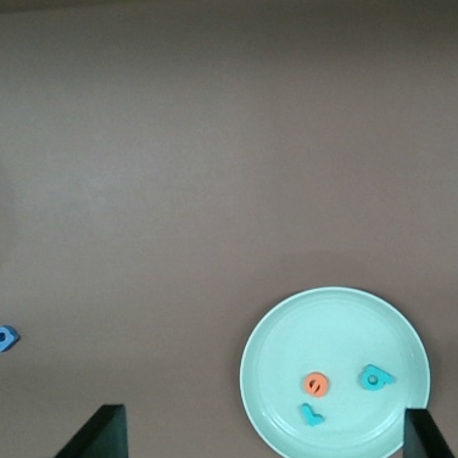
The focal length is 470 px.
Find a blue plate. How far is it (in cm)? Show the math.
Position in the image: (339, 333)
Opposite edges: (285, 457), (381, 299)
Size in the image = sqrt((381 - 285)^2 + (457 - 299)^2) = 185 px
Physical size: about 19.9 cm
Distance from the camera = focal length * physical size / size in the image = 470 * 19.9 / 185 = 50.6 cm
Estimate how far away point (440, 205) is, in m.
0.50
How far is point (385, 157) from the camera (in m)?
0.50
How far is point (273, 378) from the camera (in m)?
0.51
